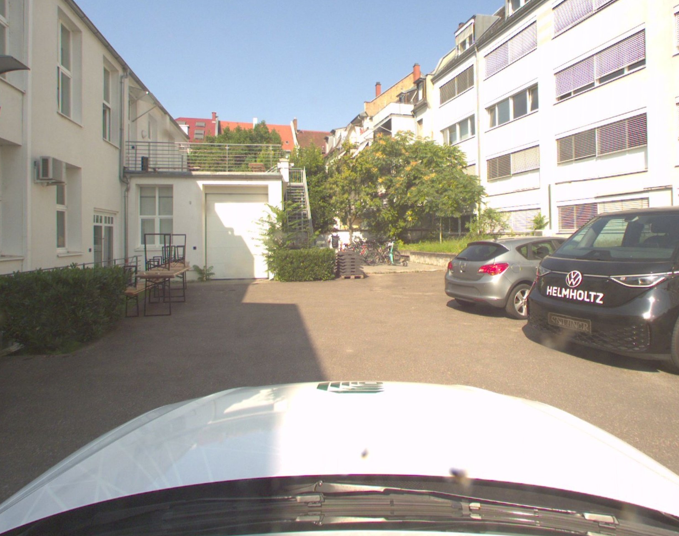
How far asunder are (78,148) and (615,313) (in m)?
13.0

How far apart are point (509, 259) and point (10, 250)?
33.8 ft

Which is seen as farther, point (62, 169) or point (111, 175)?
point (111, 175)

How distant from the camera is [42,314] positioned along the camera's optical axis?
17.5 feet

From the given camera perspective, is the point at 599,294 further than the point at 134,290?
No

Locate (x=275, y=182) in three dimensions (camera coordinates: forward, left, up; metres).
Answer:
(15.45, 2.46, 3.29)

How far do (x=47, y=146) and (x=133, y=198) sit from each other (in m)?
5.05

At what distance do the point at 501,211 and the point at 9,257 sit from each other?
21168 mm

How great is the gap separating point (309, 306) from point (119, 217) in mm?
9544

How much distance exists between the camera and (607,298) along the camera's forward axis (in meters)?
4.65

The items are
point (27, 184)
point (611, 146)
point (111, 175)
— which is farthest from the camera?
point (611, 146)

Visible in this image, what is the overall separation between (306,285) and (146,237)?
23.6ft

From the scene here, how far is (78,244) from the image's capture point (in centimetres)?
1159

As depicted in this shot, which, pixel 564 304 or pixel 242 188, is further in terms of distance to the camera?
pixel 242 188

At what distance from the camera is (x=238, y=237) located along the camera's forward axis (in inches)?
634

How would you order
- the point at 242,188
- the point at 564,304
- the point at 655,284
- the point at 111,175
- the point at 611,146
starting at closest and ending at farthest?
1. the point at 655,284
2. the point at 564,304
3. the point at 111,175
4. the point at 242,188
5. the point at 611,146

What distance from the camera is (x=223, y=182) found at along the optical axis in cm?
1518

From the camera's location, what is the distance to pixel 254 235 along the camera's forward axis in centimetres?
1620

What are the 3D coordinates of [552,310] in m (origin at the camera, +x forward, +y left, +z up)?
(5.22, -2.74, -0.52)

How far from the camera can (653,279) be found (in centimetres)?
437

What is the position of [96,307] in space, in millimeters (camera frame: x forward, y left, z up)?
(5768, 3389, -530)

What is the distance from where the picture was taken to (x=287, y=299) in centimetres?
977

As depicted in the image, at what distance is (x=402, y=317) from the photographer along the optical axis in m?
7.60
